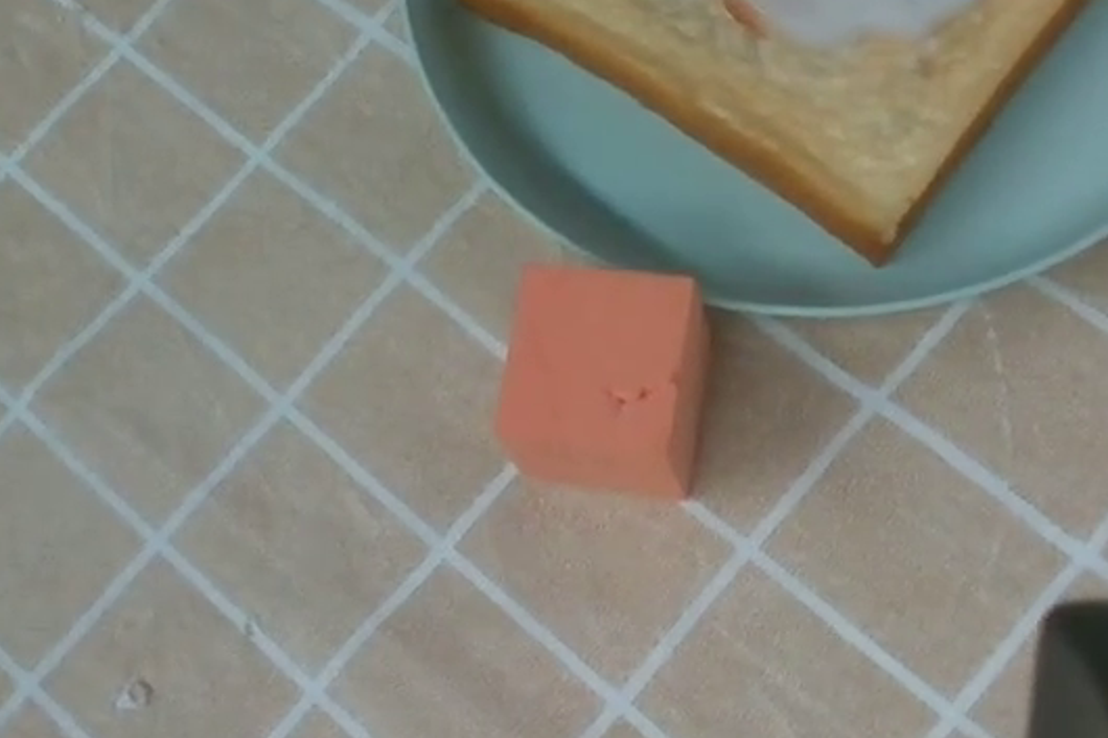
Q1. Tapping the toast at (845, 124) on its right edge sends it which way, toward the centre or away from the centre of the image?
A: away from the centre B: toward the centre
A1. B: toward the centre

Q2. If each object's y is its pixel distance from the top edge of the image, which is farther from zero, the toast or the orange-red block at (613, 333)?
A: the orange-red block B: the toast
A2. A: the orange-red block

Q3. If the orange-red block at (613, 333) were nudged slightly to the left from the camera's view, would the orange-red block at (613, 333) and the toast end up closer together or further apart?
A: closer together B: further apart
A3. B: further apart

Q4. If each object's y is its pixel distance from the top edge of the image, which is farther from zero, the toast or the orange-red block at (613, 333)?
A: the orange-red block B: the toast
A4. A: the orange-red block

